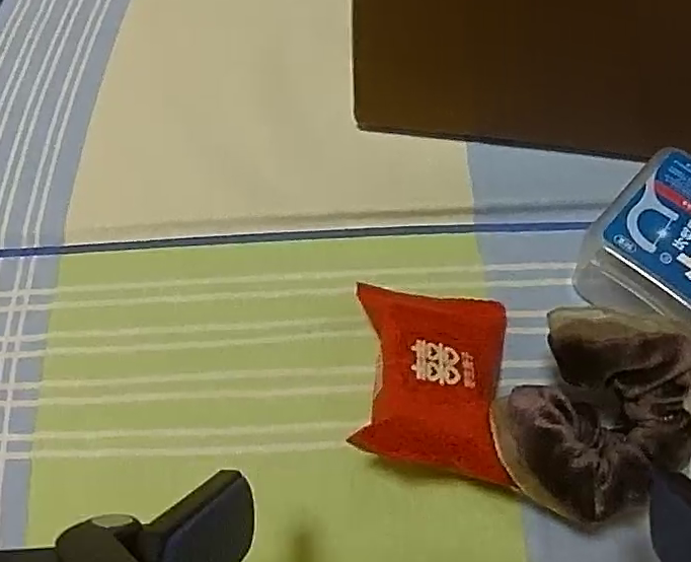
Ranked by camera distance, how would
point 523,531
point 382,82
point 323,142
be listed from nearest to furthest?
1. point 523,531
2. point 382,82
3. point 323,142

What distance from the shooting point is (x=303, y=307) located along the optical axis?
0.241m

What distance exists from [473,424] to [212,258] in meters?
0.107

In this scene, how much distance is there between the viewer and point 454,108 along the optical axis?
0.258m

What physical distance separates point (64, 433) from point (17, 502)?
0.027 metres

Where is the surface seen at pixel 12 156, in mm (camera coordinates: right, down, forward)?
(-134, -49, 278)

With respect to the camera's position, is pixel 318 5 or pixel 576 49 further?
pixel 318 5

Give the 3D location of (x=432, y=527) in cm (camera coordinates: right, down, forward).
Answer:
(2.3, 6.9, 20.4)

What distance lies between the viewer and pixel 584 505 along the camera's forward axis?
7.09 inches

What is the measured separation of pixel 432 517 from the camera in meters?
0.206

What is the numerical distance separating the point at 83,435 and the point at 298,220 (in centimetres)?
10.1

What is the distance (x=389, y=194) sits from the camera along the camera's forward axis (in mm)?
262

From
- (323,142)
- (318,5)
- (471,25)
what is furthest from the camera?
(318,5)

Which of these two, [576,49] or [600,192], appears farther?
[600,192]

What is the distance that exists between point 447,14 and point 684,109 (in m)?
0.090

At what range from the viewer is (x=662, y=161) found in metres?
0.230

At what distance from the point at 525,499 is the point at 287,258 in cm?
10.9

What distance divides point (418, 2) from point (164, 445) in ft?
0.503

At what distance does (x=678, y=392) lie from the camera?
18.1 centimetres

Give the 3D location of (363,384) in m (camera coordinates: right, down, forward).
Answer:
(0.005, 0.031, 0.227)

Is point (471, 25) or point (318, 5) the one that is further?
point (318, 5)

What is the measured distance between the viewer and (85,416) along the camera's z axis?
225 millimetres

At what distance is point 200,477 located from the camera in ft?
0.704
